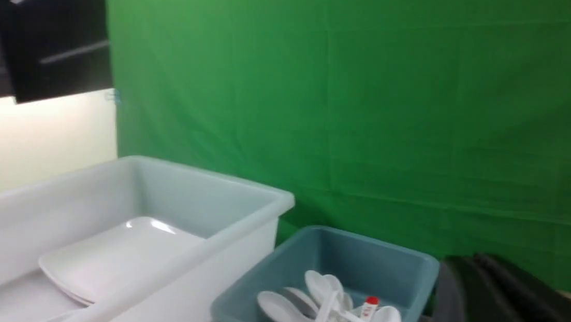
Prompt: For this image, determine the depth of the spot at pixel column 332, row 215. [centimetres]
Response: About 78.0 centimetres.

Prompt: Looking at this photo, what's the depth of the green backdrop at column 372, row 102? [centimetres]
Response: About 69.0 centimetres.

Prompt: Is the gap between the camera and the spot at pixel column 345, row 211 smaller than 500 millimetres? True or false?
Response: False.

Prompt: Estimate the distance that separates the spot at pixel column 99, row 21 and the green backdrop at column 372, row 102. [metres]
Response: About 0.803 metres.

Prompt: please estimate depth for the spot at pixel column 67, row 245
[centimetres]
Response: About 83.7 centimetres.

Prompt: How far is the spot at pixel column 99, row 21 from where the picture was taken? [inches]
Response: About 46.3 inches.

